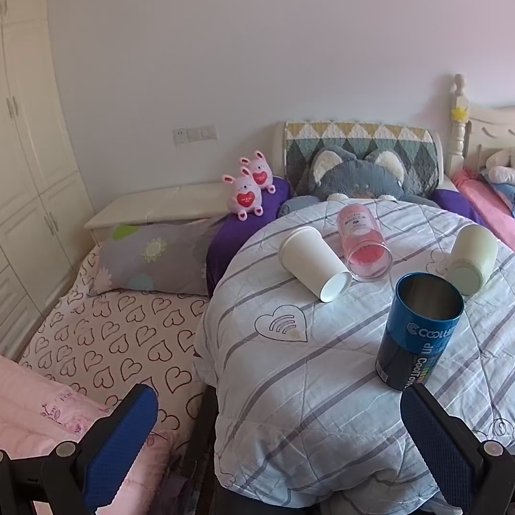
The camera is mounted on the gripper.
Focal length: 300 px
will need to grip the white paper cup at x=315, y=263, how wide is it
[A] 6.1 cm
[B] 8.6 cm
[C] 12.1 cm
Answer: A
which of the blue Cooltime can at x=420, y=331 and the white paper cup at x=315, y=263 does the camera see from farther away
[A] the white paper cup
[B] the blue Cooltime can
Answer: A
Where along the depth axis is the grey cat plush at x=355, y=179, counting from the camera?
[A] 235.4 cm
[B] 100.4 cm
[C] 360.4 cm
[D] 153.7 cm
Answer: B
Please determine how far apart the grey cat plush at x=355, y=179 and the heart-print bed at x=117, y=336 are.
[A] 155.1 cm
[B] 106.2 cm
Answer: B
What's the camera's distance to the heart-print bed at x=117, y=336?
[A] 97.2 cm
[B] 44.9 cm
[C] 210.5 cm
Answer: A
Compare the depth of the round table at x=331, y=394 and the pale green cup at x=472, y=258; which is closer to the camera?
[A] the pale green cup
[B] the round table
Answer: B
